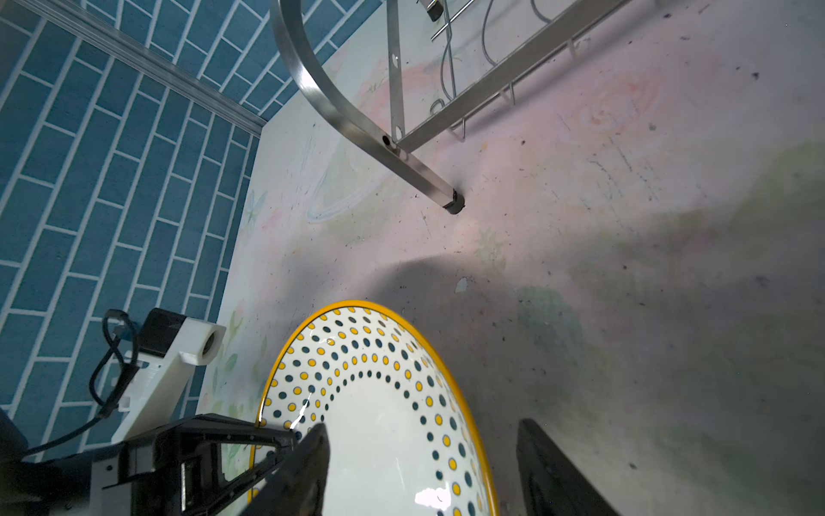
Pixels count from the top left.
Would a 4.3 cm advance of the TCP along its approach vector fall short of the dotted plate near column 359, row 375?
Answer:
yes
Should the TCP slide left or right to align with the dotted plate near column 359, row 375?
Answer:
With respect to the fingers, the dotted plate near column 359, row 375 is located on the left.
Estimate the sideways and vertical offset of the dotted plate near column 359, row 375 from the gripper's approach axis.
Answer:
The sideways and vertical offset from the gripper's axis to the dotted plate near column 359, row 375 is 4.6 cm to the left and 8.3 cm down.
